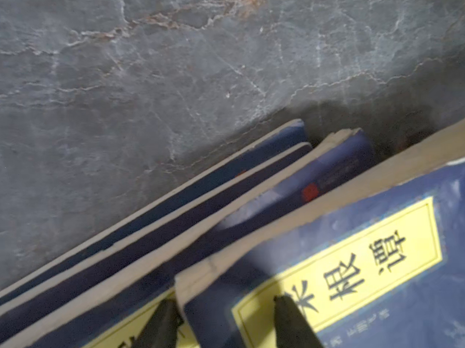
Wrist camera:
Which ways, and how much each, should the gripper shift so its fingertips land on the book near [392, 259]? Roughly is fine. Right 7cm, up 1cm and forward 1cm.
